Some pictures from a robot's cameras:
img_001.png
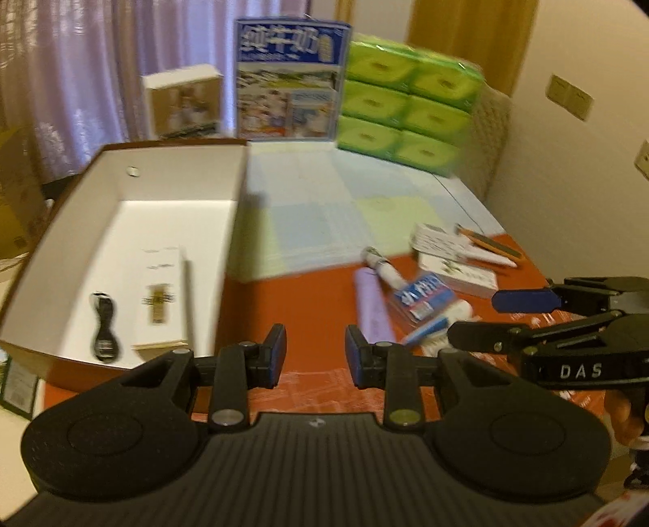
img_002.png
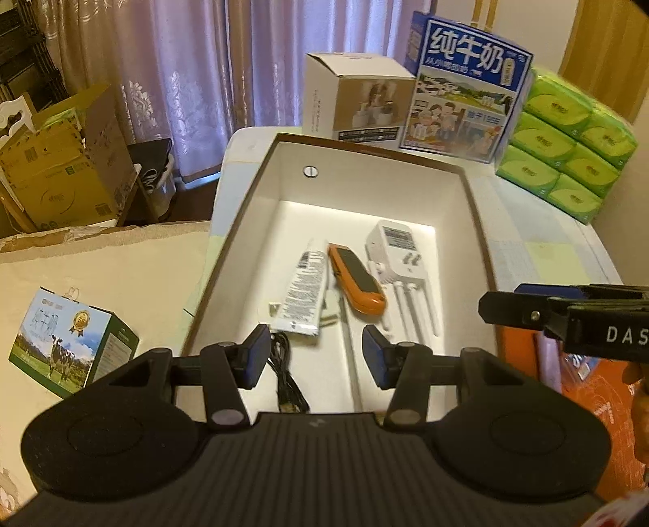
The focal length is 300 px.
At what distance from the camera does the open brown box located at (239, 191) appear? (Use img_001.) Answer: 32.1 cm
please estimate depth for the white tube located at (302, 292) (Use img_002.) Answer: 31.9 cm
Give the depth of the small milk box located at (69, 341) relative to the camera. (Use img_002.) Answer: 42.3 cm
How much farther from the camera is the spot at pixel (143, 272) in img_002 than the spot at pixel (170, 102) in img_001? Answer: 25.9 cm
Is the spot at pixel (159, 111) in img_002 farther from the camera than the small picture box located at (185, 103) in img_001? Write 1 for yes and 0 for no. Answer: 1
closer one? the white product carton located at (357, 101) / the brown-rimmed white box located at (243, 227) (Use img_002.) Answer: the brown-rimmed white box
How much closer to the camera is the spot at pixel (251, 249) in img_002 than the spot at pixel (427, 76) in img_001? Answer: 13.7 cm
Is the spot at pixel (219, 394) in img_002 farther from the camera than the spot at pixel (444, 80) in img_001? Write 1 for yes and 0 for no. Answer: 0
